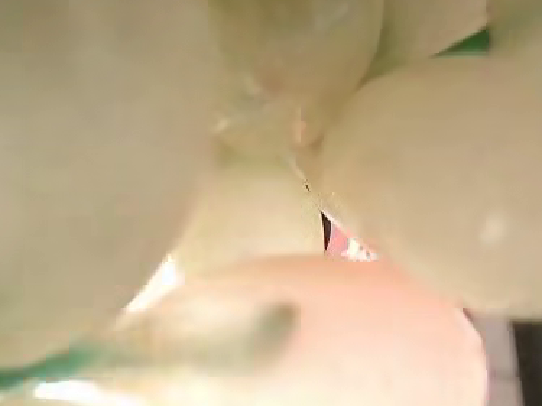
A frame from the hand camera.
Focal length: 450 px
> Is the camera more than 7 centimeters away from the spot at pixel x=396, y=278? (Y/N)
Y
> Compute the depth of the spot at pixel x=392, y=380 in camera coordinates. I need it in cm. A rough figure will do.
The distance between the lens and the spot at pixel x=392, y=380 is 8 centimeters.
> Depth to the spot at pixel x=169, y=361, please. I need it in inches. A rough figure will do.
In camera coordinates, the spot at pixel x=169, y=361 has a depth of 3 inches.
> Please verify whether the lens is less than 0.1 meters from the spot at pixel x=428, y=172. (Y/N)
Y
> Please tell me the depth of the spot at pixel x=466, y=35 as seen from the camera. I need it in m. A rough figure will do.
The spot at pixel x=466, y=35 has a depth from the camera of 0.08 meters.
